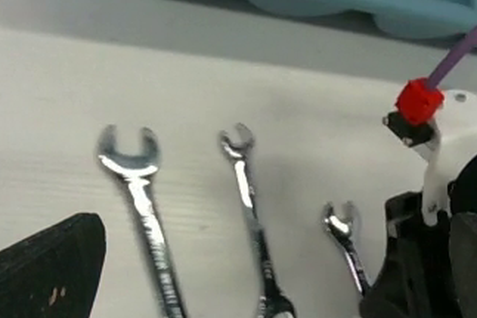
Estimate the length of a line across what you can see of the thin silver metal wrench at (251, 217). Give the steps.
Real size ≈ 12.1 cm
Endpoints: (234, 143), (275, 315)
Apparent size = √((275 − 234)² + (315 − 143)²) = 177 px
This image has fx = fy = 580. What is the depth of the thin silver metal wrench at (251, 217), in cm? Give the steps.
Depth = focal length × real size / apparent size = 580 × 12.1 / 177 = 39.6 cm
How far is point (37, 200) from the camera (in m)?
0.33
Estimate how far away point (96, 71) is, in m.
0.37
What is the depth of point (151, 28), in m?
0.39
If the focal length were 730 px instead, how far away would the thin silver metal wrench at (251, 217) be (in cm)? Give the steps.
Depth = focal length × real size / apparent size = 730 × 12.1 / 177 = 49.9 cm
